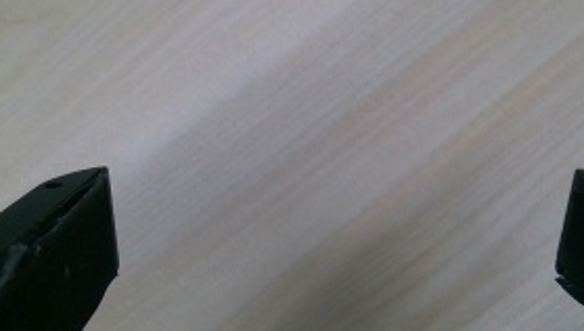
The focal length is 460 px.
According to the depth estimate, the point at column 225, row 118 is 15.9 centimetres from the camera.
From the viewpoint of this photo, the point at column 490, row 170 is 14.6 centimetres away.
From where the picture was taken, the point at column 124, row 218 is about 15.5 centimetres away.
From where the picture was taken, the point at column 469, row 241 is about 14.3 centimetres away.
